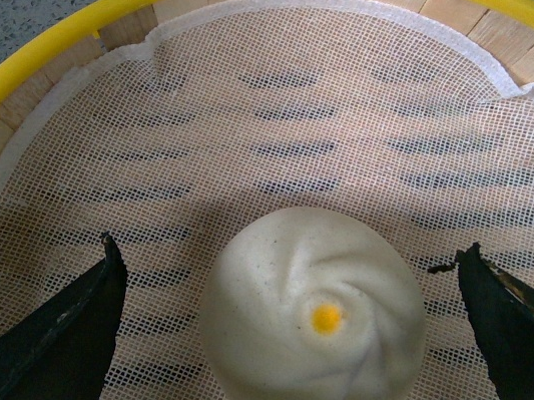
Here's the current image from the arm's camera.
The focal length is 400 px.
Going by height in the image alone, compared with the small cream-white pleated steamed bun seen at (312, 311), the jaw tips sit higher.
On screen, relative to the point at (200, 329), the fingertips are higher.
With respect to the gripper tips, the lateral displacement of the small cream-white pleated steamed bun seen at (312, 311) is 4 millimetres right.
